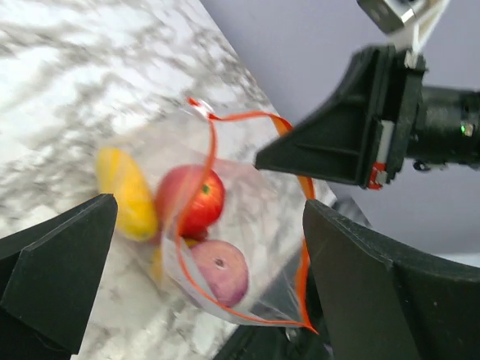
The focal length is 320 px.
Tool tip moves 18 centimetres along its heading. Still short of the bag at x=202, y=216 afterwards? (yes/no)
No.

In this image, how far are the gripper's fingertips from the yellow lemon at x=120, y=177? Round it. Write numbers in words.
Twenty-three centimetres.

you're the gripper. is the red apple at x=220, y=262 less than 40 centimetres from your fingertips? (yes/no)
Yes.

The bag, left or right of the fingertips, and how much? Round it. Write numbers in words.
Left by one centimetre.

